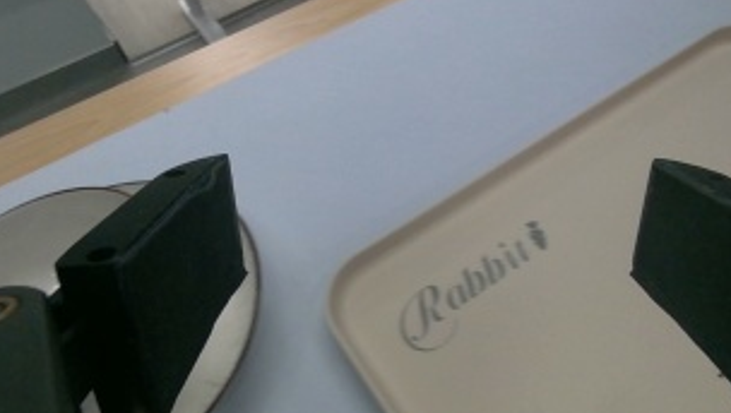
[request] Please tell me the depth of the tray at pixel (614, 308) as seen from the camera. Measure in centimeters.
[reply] ~25.6 centimeters.
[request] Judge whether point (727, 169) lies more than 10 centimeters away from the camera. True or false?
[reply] True.
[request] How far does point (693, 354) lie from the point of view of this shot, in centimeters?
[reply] ~23.6 centimeters.
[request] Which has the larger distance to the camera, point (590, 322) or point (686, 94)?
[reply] Point (686, 94).
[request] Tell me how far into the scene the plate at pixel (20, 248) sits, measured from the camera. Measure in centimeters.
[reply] ~26.6 centimeters.
